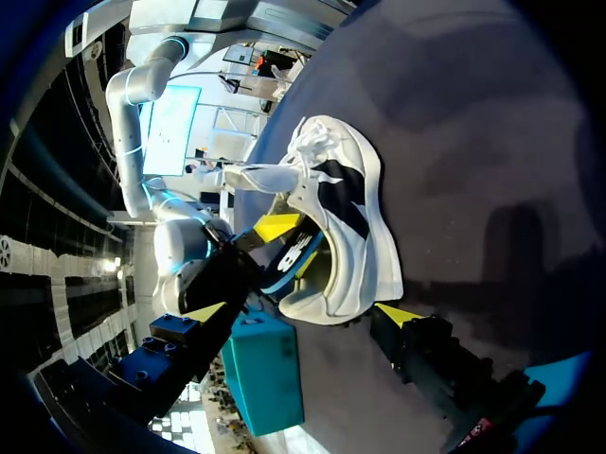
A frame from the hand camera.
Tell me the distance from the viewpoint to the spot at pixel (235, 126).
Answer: 305.6 centimeters.
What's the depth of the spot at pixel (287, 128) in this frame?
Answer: 47.4 centimeters.
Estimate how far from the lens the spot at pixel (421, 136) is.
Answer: 17.0 centimeters.
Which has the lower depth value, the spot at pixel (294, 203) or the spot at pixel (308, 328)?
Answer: The spot at pixel (294, 203).
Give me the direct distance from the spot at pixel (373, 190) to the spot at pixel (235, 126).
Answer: 359.8 centimeters.
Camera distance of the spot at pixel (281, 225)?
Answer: 18.7 centimeters.
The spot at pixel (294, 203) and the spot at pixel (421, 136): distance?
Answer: 15.7 centimeters.
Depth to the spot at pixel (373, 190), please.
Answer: 21.3 centimeters.
